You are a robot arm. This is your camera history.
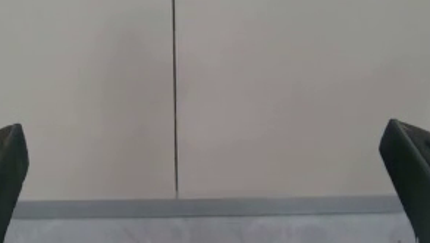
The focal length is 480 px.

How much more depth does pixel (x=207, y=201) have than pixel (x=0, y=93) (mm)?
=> Around 224 millimeters.
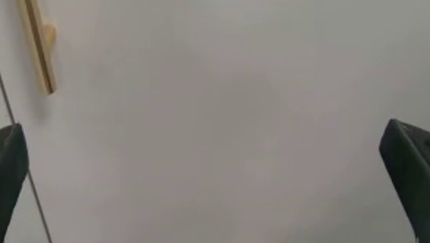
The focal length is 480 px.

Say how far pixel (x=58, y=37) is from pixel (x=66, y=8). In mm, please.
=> Around 20 millimeters.
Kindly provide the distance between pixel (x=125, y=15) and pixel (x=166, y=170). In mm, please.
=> Around 132 millimeters.
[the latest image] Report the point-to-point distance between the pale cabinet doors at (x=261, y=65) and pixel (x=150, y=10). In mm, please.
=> Around 78 millimeters.
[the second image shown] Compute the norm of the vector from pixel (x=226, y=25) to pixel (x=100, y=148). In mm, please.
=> Around 131 millimeters.
